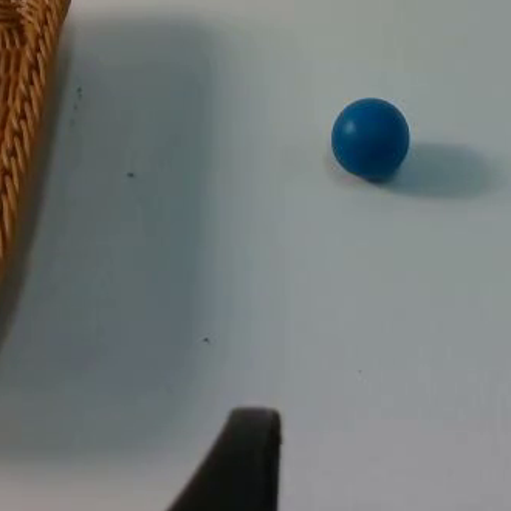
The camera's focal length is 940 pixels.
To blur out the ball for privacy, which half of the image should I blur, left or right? Right.
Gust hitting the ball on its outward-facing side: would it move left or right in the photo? Left.
